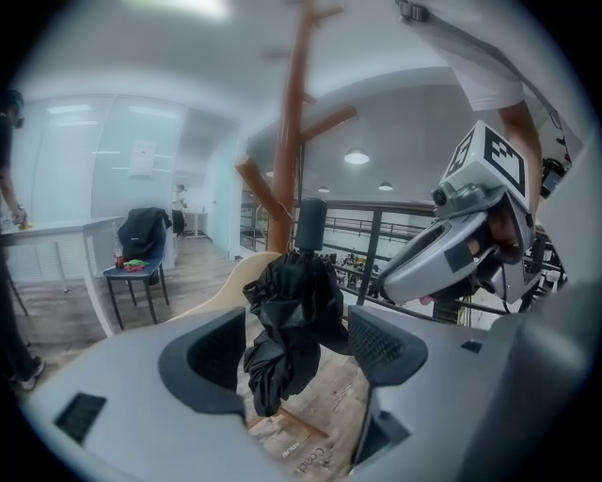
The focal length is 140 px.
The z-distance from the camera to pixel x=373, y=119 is 8.4 feet.
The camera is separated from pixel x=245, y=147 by 6.9 feet.
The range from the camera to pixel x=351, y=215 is 21.2 feet.
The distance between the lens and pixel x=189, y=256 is 7.2 feet.
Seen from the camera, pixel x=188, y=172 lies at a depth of 11.0 feet.
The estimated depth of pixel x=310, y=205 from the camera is 0.6 feet.
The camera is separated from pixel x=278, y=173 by 0.7 feet.
